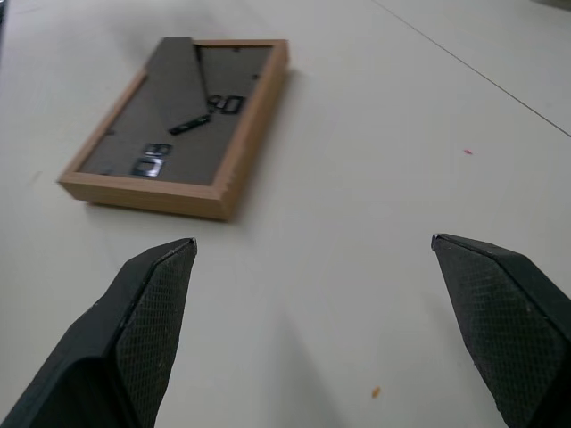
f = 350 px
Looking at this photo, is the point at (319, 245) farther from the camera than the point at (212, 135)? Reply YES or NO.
NO
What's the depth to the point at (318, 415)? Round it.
About 14cm
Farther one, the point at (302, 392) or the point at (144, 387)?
The point at (302, 392)
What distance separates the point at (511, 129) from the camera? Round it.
About 22cm
